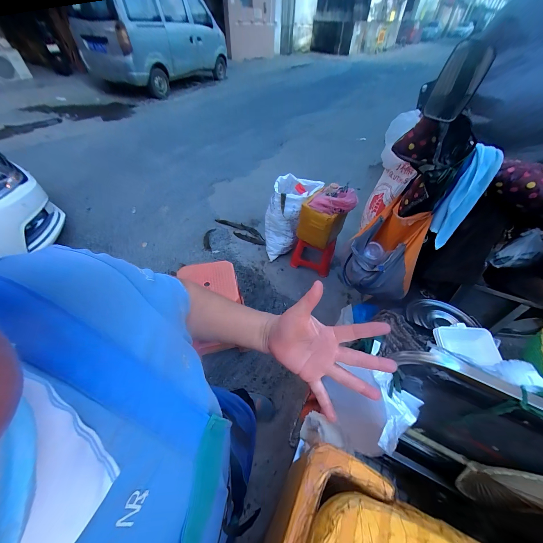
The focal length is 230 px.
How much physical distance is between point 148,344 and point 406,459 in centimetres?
76.3

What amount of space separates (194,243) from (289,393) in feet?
4.65

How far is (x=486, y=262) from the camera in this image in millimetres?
932

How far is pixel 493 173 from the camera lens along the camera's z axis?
2.310 ft

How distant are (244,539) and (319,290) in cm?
117.3

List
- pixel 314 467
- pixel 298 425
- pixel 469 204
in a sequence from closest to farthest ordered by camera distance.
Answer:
pixel 314 467 < pixel 298 425 < pixel 469 204

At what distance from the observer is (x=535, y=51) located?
3.436 ft

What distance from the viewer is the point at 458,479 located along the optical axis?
543 mm

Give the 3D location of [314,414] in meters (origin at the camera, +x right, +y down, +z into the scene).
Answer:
(0.114, 0.378, 0.610)

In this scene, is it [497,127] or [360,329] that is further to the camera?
[497,127]

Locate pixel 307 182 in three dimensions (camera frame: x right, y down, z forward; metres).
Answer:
(0.262, -0.640, 1.663)

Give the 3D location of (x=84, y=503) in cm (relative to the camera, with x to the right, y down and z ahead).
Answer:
(-11.2, 13.9, 13.8)

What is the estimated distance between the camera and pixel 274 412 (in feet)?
3.96

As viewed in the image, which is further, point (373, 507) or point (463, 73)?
point (463, 73)

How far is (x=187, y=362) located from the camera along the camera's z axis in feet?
0.82

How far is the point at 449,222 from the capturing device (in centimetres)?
82.5

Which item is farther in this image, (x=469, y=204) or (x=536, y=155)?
(x=536, y=155)

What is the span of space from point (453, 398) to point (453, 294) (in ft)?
2.80

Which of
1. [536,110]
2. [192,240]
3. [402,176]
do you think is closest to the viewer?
[402,176]

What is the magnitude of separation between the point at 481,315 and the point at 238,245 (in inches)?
64.64

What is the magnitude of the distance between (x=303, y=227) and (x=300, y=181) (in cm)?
35.1

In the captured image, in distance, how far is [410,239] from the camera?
910 mm

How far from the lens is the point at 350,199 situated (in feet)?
4.47
